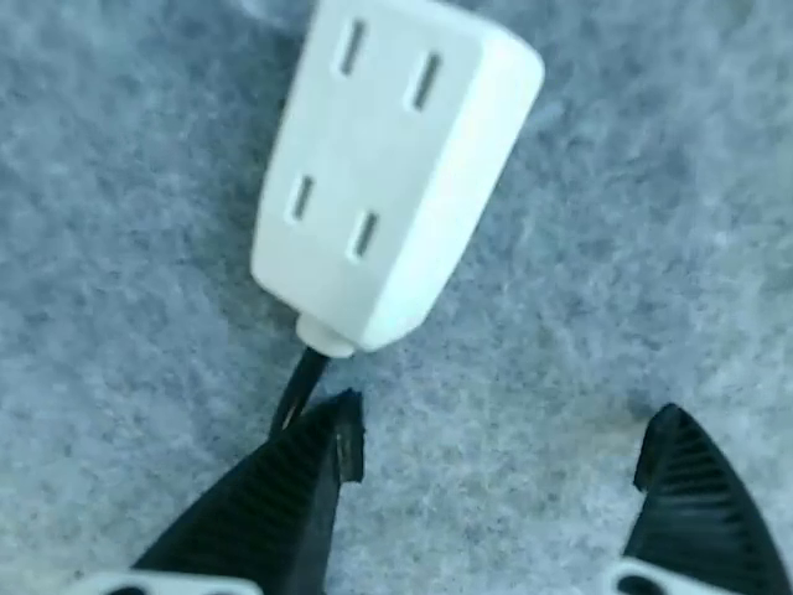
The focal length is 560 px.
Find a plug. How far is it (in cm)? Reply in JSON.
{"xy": [414, 92], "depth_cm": 7.6}
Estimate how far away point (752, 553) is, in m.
0.078
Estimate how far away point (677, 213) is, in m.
0.099
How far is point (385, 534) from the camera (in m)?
0.128
